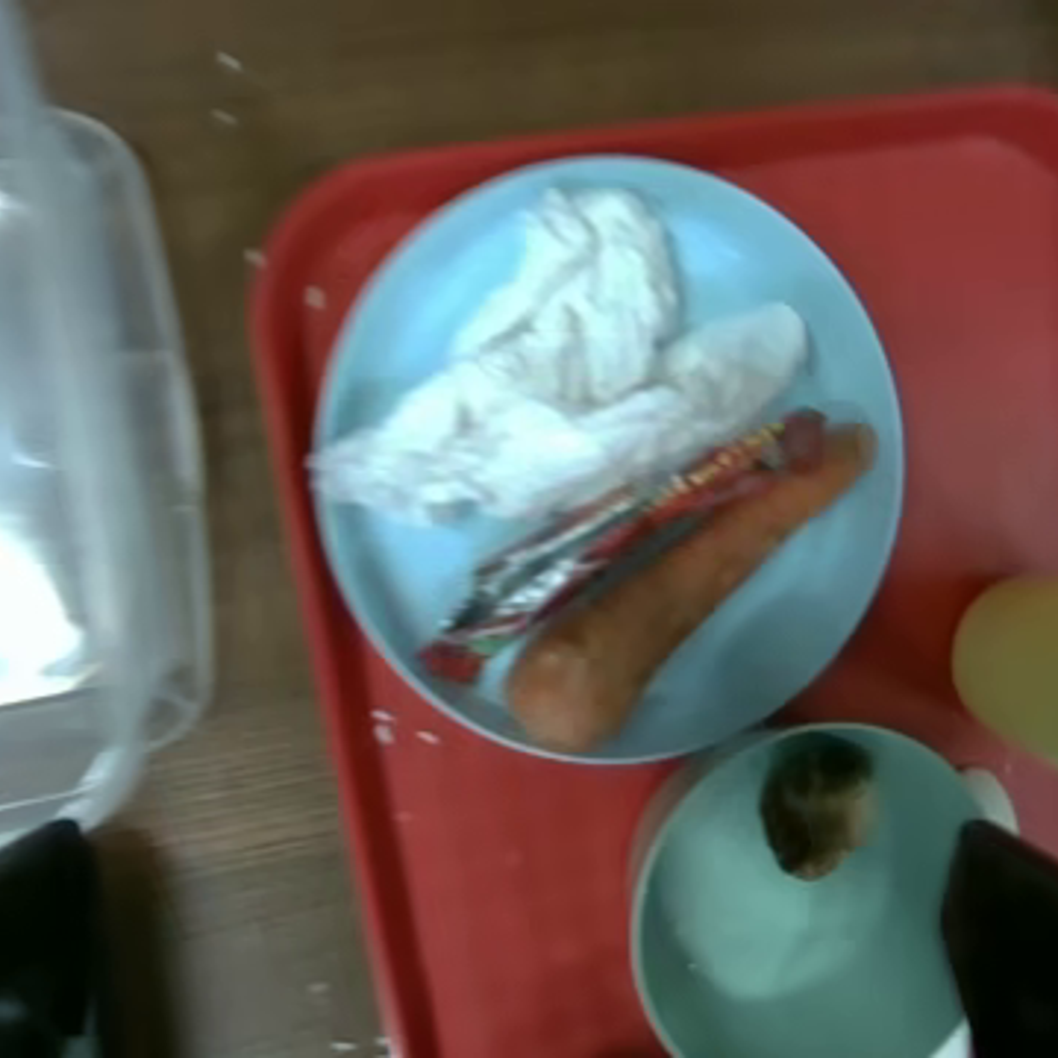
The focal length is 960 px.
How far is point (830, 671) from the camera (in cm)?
33.0
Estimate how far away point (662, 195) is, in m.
0.295
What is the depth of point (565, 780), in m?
0.316
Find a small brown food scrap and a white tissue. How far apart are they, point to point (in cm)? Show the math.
Small brown food scrap: pixel (815, 792), depth ≈ 30.1 cm
White tissue: pixel (574, 401), depth ≈ 28.2 cm
Offset across the image ≈ 14.3 cm
Depth offset = 30.1 - 28.2 = 1.9 cm
Distance = √(offset across the image² + depth offset²) = √(14.3² + 1.9²) = 14.4 cm
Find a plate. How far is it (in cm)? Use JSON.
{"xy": [771, 636], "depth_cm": 31.5}
